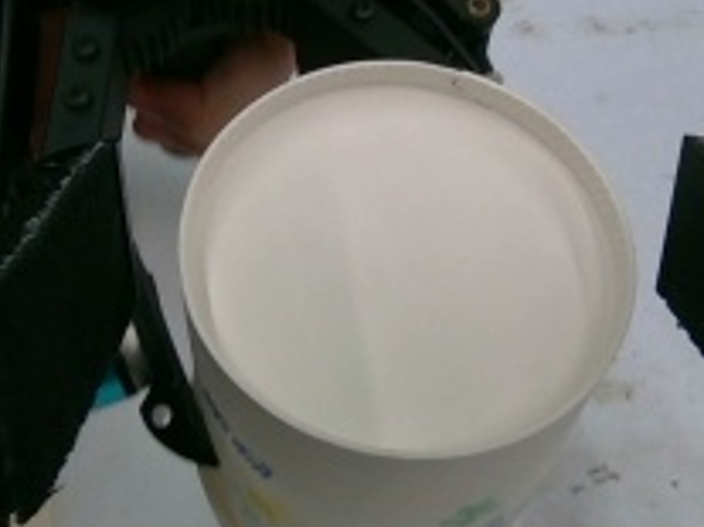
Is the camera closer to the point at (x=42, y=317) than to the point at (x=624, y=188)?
yep

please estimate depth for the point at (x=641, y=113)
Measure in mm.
Estimated at 342 mm.

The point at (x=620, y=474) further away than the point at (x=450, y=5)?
yep

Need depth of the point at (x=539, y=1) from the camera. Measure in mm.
The point at (x=539, y=1) sits about 407 mm away.

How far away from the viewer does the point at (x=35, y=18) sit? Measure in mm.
Roughly 141 mm.

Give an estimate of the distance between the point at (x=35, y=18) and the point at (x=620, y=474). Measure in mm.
The distance is about 201 mm.

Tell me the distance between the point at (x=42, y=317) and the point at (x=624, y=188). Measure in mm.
Looks like 278 mm.

